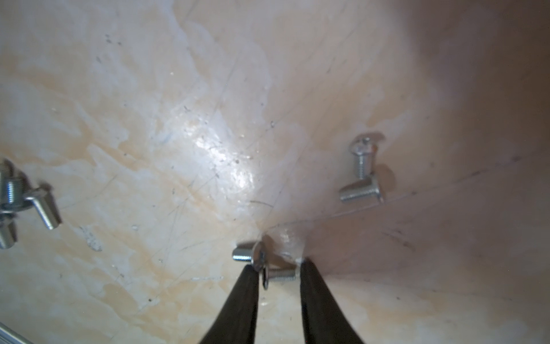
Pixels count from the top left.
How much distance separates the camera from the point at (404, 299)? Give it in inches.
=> 3.8 in.
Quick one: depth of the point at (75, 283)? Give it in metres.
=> Roughly 0.126 m.
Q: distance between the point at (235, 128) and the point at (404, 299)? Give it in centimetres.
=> That's roughly 11.1 cm.
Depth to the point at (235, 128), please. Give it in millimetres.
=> 76 mm from the camera.
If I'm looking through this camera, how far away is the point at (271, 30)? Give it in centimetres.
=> The point at (271, 30) sits about 6.3 cm away.
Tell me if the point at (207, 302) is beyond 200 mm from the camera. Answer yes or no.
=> no
